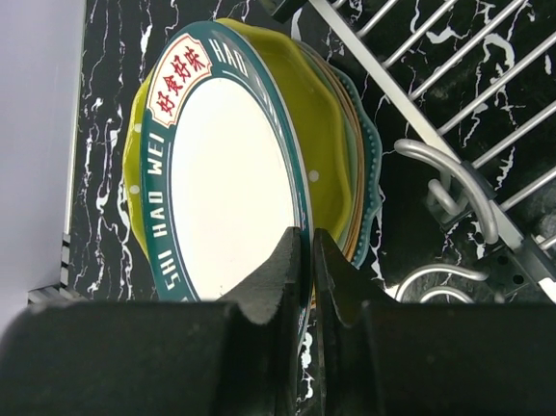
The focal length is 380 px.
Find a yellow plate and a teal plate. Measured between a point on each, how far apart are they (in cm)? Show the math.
Yellow plate: at (313, 107), depth ≈ 19.0 cm
Teal plate: at (224, 175), depth ≈ 23.9 cm
Offset in the image plane ≈ 6.5 cm
Depth offset = 23.9 - 19.0 = 4.9 cm
Distance = √(offset in the image plane² + depth offset²) = √(6.5² + 4.9²) = 8.1 cm
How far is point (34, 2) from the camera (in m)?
0.445
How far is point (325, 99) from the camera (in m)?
0.196
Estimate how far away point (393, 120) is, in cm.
24.5
